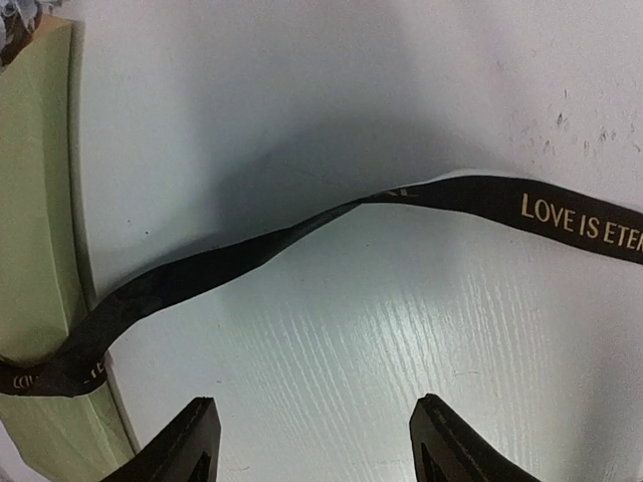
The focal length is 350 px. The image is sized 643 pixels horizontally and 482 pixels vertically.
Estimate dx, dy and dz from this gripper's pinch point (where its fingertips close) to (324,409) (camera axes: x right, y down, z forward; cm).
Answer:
(0.3, 3.8, 7.7)

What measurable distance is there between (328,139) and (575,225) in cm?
12.0

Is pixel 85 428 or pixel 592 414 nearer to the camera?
pixel 592 414

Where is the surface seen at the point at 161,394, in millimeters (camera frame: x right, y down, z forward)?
(-97, 97, 190)

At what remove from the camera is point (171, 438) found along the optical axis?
0.226ft

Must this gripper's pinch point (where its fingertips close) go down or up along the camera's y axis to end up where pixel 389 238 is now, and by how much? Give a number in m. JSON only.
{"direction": "up", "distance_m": 0.053}

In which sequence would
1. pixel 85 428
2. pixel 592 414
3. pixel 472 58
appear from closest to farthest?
pixel 472 58, pixel 592 414, pixel 85 428

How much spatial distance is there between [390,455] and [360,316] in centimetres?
9.3

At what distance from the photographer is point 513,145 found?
12.7 centimetres

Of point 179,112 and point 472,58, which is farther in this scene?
point 179,112

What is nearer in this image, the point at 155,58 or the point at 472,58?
the point at 472,58

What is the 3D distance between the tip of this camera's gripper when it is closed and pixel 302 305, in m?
0.07

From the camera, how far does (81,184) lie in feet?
0.55

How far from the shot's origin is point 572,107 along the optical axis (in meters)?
0.12

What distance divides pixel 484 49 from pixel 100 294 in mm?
241

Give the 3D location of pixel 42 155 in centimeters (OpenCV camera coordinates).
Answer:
(-15.2, -4.8, 14.9)

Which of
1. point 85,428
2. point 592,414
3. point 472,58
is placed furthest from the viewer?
point 85,428

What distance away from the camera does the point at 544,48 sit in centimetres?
11.4

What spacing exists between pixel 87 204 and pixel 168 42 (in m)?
0.10

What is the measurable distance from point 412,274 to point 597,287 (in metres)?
0.10

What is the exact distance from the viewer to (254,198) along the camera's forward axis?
0.15 m

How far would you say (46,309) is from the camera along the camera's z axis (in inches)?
6.33

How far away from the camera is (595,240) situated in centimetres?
12.7

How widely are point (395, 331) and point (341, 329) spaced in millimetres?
25

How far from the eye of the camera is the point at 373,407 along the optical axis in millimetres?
165

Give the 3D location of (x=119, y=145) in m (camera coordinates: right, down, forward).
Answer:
(-0.103, -0.051, 0.159)

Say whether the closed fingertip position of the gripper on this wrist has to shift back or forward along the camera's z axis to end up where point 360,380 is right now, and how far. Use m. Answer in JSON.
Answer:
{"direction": "forward", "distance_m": 0.069}
